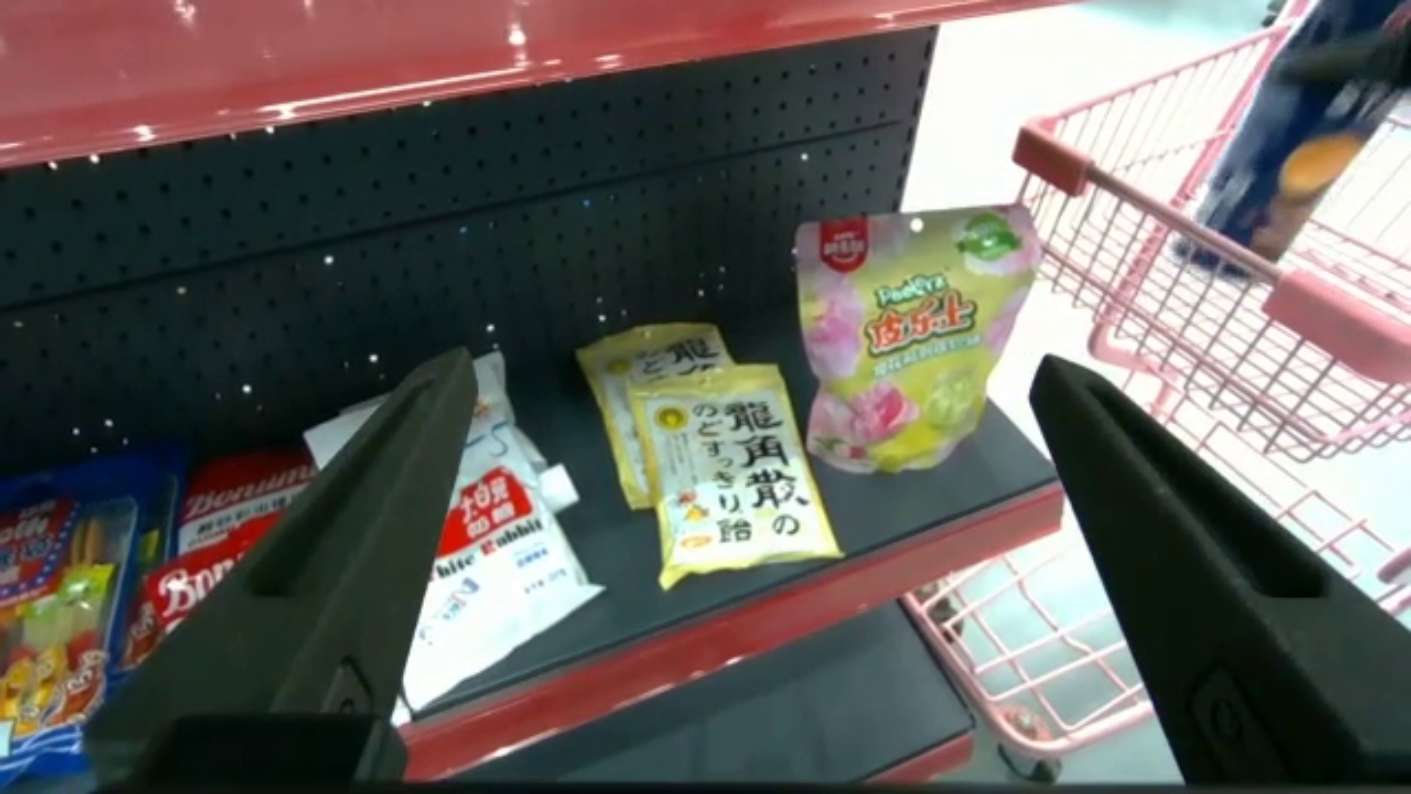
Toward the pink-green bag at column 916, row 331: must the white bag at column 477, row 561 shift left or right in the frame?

Right.

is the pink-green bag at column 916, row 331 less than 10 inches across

Yep.

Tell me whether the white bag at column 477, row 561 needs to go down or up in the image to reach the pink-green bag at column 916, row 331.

Up.

